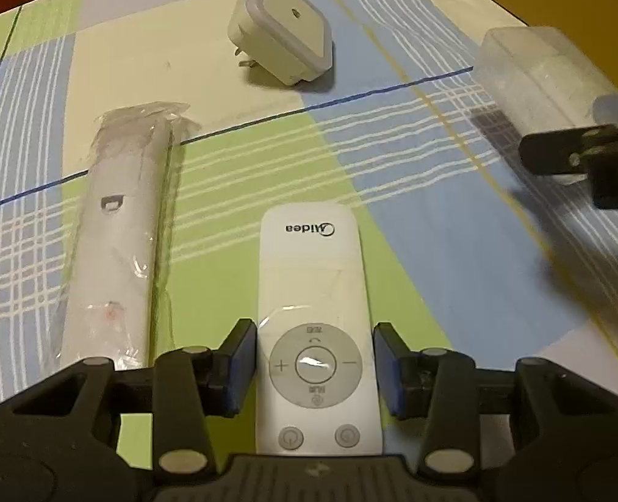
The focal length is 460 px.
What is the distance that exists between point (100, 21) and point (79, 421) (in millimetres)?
353

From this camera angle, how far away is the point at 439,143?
0.24m

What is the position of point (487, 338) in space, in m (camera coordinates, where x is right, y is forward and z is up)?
(0.073, 0.176, -0.037)

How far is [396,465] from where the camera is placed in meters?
0.06

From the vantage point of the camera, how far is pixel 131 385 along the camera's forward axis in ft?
0.31

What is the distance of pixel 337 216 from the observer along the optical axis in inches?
7.33

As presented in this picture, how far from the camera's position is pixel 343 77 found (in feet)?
0.88

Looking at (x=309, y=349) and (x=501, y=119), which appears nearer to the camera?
(x=309, y=349)

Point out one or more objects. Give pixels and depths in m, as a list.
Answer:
- Midea remote [313,320]: 0.157 m

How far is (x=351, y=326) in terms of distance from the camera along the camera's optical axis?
156mm

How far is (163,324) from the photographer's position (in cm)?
18.0

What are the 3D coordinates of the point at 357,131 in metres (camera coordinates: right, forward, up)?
(0.027, 0.242, 0.065)

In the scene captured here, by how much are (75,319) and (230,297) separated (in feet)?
0.22

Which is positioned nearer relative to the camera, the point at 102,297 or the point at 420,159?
the point at 102,297

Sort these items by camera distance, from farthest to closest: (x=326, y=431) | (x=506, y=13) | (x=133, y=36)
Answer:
(x=506, y=13), (x=133, y=36), (x=326, y=431)

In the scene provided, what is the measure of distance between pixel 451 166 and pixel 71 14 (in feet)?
1.13

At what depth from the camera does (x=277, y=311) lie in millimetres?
159

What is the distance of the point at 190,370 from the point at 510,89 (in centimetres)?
19.4
